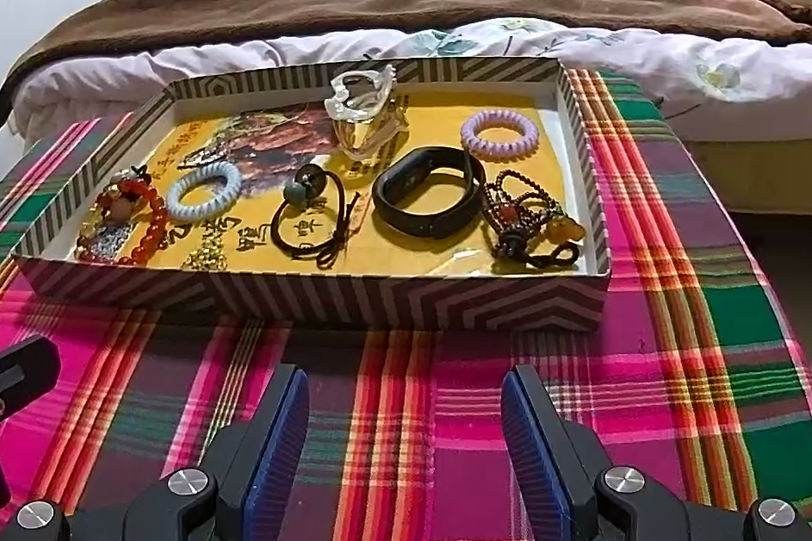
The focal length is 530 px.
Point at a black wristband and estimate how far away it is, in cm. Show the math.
Location: (412, 171)
Endpoints: (373, 188), (481, 196)
Size in pixels = sqrt((481 - 373)^2 + (196 - 188)^2) = 108 px
Real size ≈ 5.7 cm
Distance from the camera = focal length * real size / size in pixels = 530 * 5.7 / 108 = 28.0 cm
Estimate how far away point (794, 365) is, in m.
0.186
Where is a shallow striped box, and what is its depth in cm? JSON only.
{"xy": [311, 295], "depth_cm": 22.4}
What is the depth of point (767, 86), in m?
0.559
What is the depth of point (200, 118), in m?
0.425
